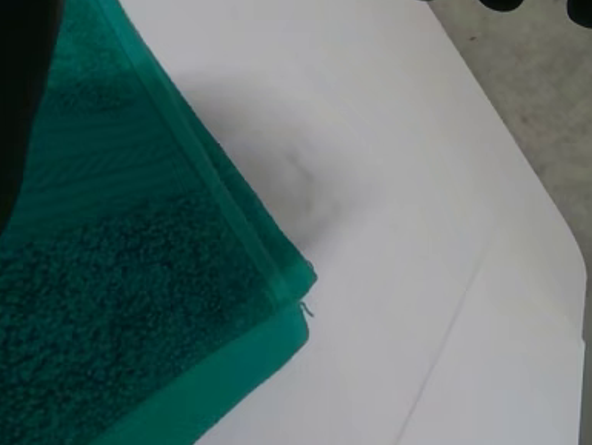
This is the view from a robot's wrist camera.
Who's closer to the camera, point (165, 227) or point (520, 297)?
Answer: point (165, 227)
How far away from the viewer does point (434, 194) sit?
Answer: 0.378 metres
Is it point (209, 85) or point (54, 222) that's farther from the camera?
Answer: point (209, 85)
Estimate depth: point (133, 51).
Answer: 0.220 metres
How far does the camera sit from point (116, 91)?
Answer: 0.206 metres
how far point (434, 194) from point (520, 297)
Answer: 0.102 metres
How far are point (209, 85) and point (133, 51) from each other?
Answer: 0.042 metres
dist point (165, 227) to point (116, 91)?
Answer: 0.051 metres
